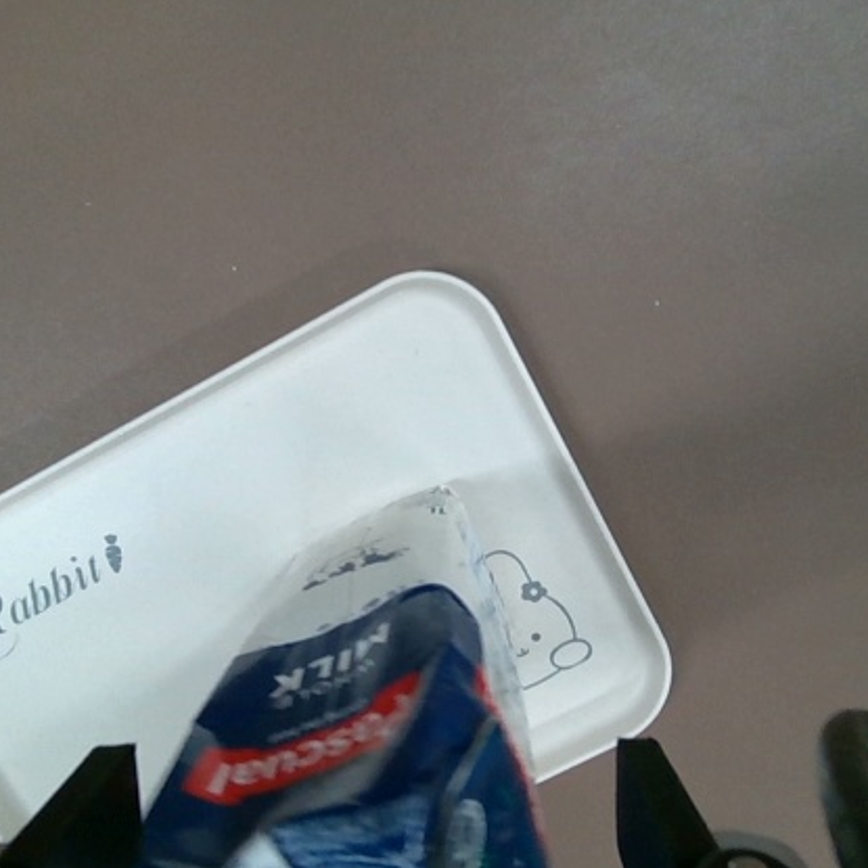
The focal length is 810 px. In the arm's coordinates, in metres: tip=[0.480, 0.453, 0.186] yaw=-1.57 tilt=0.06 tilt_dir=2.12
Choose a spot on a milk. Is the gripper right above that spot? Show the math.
Milk: pixel (364, 772)
Going straight down, the gripper lands at: (378, 753)
Offset right in the image ≈ 0.002 m
Offset up in the image ≈ 0.014 m, ignoring height (the point only appears below the landing spot because of the viewpoint)
Image right, in the arm's axes = (cos(yaw), sin(yaw)) = (cos(-1.57), sin(-1.57)) = (0.001, -1.000)
Image up, in the arm's axes = (-sin(yaw), cos(yaw)) = (1.000, 0.001)
Move = offset right × image right + offset up × image up = 0.002 × (0.001, -1.000) + 0.014 × (1.000, 0.001) = (0.014, -0.002) m
New position = tip + move = (0.480, 0.453) + (0.014, -0.002) = (0.494, 0.451) m
Distance to move = √(0.014² + (-0.002)²) = 0.014 m
Lined up (within 0.02 m)? 0.014 < 0.02, so yes
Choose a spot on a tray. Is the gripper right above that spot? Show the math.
Tray: pixel (176, 498)
Going straight down, the gripper lands at: (378, 753)
Offset right in the image ≈ -0.103 m
Offset up in the image ≈ 0.018 m
Image right, in the arm's axes = (cos(yaw), sin(yaw)) = (cos(-1.57), sin(-1.57)) = (0.001, -1.000)
Image up, in the arm's axes = (-sin(yaw), cos(yaw)) = (1.000, 0.001)
Move = offset right × image right + offset up × image up = -0.103 × (0.001, -1.000) + 0.018 × (1.000, 0.001) = (0.018, 0.103) m
New position = tip + move = (0.480, 0.453) + (0.018, 0.103) = (0.498, 0.556) m
Distance to move = √(0.018² + 0.103²) = 0.105 m
Lined up (within 0.02 m)? 0.105 ≥ 0.02, so no
